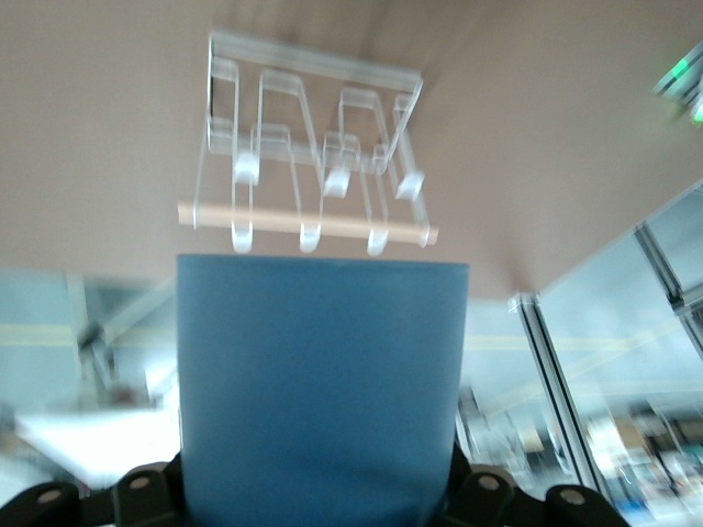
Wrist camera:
- Please report the distance between the lens and the cup near (321, 384). Measure in mm. Just the number.
= 86
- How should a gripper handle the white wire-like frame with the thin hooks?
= Gently, without bending the hooks
- which is nearer, the spot at (127, 101) or the rack near (313, 153)
= spot at (127, 101)
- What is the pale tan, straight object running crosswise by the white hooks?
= A wooden rod
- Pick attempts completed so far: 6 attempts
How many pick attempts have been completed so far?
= So far, 6 pick attempts have been completed.
- how far away is the rack near (313, 153) from the dowel near (309, 222)
Measure in mm. Just the number.
= 188
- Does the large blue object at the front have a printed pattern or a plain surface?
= Its surface is plain blue with no printed pattern.
- In terms of distance to the camera, which is greater: the spot at (300, 472) or the dowel near (309, 222)?
= dowel near (309, 222)
